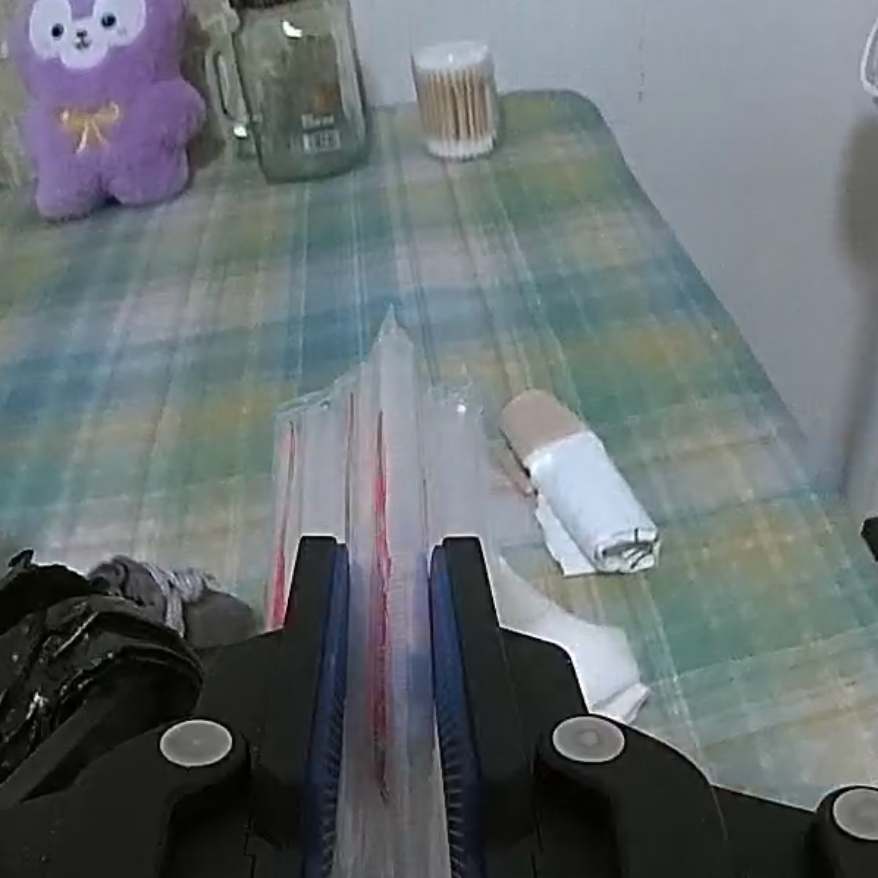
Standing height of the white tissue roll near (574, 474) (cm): 1.9
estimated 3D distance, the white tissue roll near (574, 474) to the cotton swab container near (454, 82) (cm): 34.2
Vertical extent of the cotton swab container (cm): 7.0
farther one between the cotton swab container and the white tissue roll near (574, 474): cotton swab container
